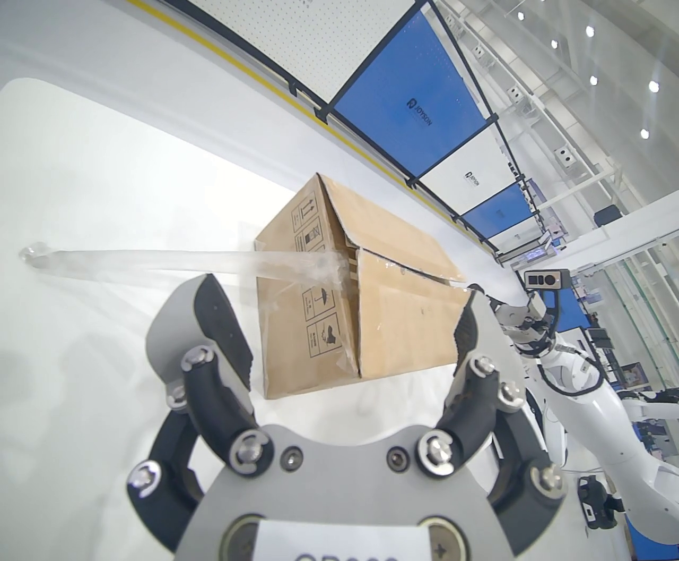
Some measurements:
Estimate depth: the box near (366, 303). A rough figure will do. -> Depth: 24 cm.
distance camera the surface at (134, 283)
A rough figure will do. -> 26 cm or so.
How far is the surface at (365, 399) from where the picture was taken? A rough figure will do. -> 43 cm from the camera.
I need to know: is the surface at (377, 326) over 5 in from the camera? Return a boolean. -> True
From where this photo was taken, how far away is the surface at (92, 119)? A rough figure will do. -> Around 29 cm.
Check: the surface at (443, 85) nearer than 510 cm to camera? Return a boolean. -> True
